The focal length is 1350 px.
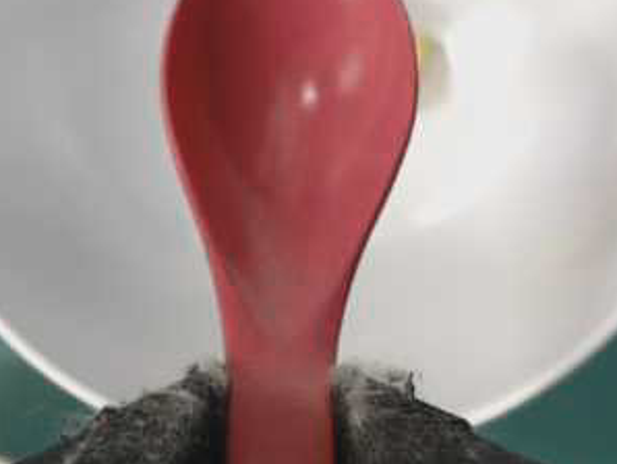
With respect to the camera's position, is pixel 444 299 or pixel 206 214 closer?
pixel 206 214

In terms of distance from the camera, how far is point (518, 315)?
0.240 meters

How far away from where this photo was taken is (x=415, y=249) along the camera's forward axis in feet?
0.895

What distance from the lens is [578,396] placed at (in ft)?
0.956

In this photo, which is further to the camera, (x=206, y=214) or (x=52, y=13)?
(x=52, y=13)

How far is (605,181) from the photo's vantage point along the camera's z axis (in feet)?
0.823

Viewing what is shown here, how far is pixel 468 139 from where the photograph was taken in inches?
11.07

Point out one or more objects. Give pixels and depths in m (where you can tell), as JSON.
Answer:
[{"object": "glossy pink-red soup spoon", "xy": [284, 133]}, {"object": "large round white bowl", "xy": [578, 237], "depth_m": 0.246}, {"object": "tiny yellow hexagonal prism block", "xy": [423, 48]}]

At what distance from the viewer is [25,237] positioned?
24.4 centimetres

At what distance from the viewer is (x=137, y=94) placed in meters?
0.278

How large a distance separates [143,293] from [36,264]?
21mm

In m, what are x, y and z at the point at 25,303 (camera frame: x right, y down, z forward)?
(-0.050, 0.013, 0.235)

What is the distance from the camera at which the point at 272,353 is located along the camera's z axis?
0.543 feet

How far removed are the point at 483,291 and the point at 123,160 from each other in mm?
76

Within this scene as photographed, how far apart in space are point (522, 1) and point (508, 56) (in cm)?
1.2

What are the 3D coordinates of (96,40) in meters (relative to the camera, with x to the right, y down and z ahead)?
(-0.043, -0.039, 0.276)

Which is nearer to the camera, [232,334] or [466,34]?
[232,334]

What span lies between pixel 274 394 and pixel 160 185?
114 millimetres
